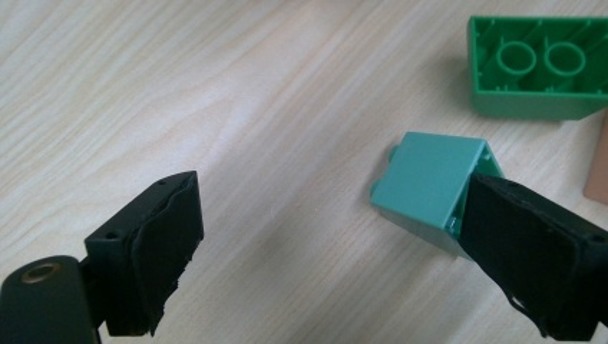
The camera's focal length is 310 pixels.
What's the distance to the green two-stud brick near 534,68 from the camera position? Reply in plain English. The camera is separated from the green two-stud brick near 534,68 by 11.3 cm.
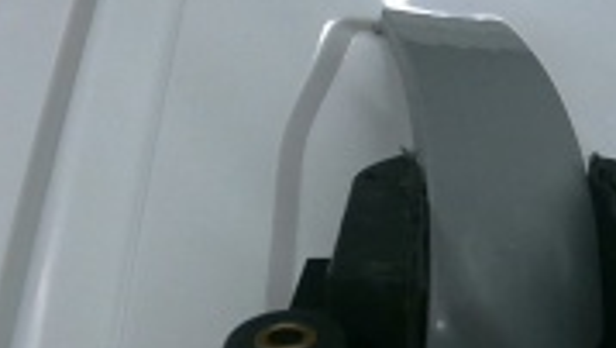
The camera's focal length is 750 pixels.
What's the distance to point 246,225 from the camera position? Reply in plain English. The camera is separated from point 246,225 by 15.1 cm.
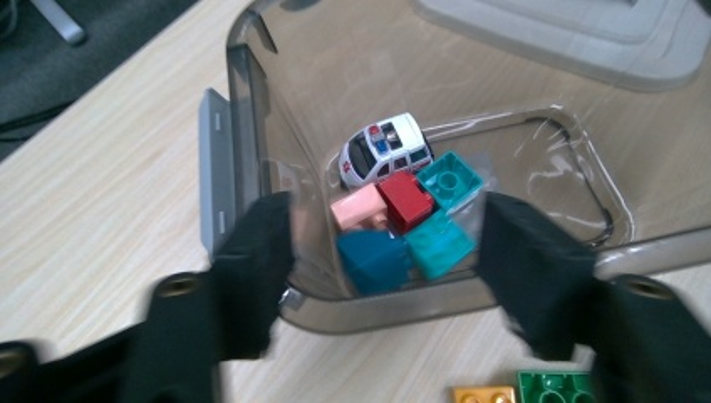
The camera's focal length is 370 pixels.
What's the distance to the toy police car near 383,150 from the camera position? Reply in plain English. The camera is separated from the toy police car near 383,150 by 23.4 cm.
